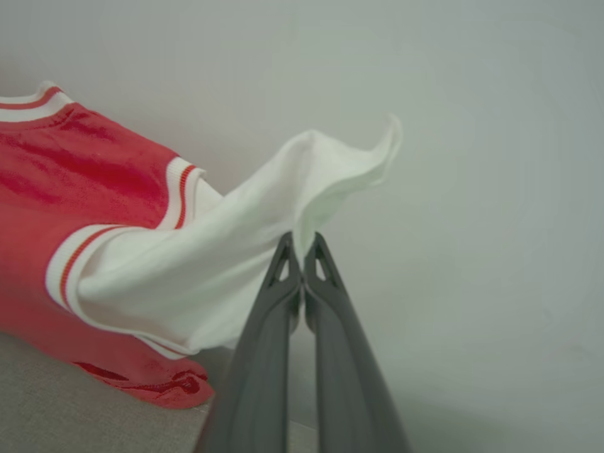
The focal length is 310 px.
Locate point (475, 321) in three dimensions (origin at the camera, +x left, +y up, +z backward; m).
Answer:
(-0.163, -0.089, -0.288)

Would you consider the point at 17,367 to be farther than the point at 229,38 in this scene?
Yes

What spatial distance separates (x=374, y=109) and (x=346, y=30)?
5.0 centimetres

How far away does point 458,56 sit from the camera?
0.177 m

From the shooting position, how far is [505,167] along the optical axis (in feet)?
0.677

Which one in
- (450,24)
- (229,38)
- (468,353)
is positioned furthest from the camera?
(468,353)

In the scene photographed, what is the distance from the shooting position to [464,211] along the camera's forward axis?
0.229m

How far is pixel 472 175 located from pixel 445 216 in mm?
35

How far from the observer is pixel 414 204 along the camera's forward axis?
0.232m

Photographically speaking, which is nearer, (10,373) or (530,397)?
(10,373)

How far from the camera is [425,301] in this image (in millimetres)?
284

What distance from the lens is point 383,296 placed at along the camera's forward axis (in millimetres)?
288

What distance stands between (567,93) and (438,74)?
7.8 centimetres

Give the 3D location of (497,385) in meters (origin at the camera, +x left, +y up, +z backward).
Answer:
(-0.217, -0.176, -0.335)

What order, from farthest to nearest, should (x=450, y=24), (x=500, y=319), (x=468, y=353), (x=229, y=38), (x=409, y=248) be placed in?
1. (x=468, y=353)
2. (x=500, y=319)
3. (x=409, y=248)
4. (x=229, y=38)
5. (x=450, y=24)

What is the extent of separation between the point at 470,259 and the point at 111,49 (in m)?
0.312

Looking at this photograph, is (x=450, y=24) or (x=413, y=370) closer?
(x=450, y=24)

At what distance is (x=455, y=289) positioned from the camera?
0.271 meters

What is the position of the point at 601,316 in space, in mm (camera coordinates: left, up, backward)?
(-264, -79, -262)

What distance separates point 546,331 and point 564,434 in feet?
0.670

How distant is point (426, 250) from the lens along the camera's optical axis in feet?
0.831

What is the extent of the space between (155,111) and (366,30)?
0.157 meters

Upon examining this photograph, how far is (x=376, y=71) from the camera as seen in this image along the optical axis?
0.616 ft
